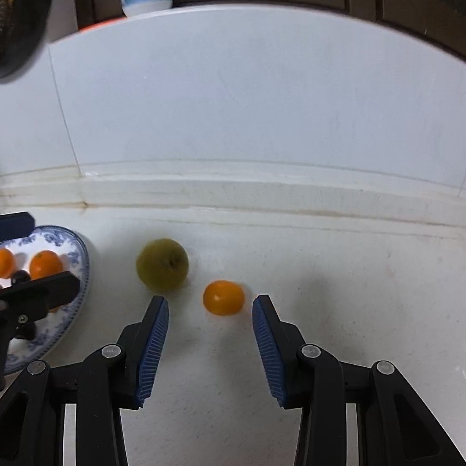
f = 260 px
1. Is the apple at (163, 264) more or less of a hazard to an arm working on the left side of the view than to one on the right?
More
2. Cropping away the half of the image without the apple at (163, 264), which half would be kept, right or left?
Left
